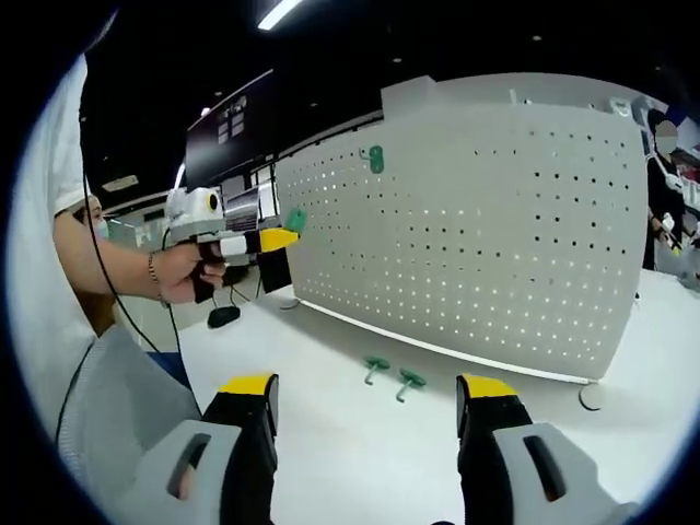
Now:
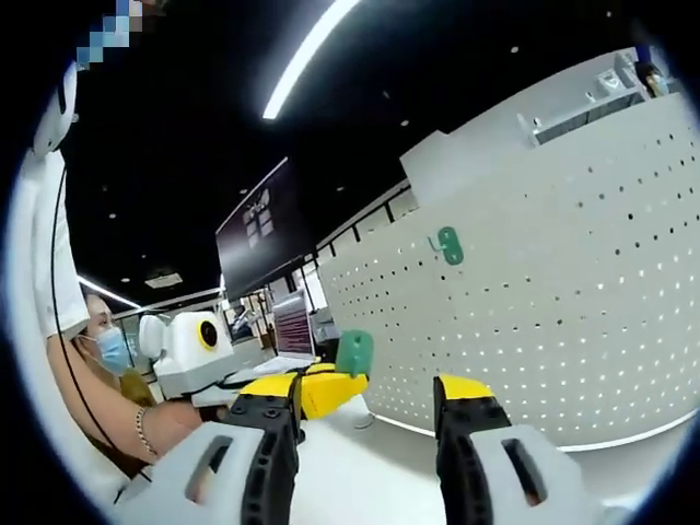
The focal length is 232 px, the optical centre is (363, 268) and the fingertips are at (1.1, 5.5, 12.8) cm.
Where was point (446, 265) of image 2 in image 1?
[371, 172]
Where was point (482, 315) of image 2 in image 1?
[404, 227]
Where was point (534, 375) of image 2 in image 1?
[444, 290]
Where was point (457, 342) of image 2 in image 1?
[381, 247]
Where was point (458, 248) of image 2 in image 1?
[381, 162]
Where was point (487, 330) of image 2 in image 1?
[406, 242]
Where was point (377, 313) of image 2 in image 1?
[315, 204]
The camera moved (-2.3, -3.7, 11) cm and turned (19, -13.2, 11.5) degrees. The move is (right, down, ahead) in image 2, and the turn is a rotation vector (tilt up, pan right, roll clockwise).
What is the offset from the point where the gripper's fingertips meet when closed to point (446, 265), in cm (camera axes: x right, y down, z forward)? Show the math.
In image 1: (371, 172)
Lens distortion: too large to triangulate
Depth by eye ≈ 26.3 cm
Right of the camera ≈ 9.9 cm
Down from the camera ≈ -0.4 cm
Offset = (right, down, depth) − fingertips = (9.9, -0.4, 26.3) − (1.1, 5.5, 12.8) = (8.8, -5.9, 13.5) cm
Between the fingers? no
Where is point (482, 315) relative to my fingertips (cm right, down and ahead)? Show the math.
In image 1: (404, 227)
Lens distortion: too large to triangulate
Depth by eye ≈ 23.7 cm
Right of the camera ≈ 13.7 cm
Down from the camera ≈ 5.3 cm
Offset = (right, down, depth) − fingertips = (13.7, 5.3, 23.7) − (1.1, 5.5, 12.8) = (12.6, -0.2, 10.9) cm
Between the fingers? no
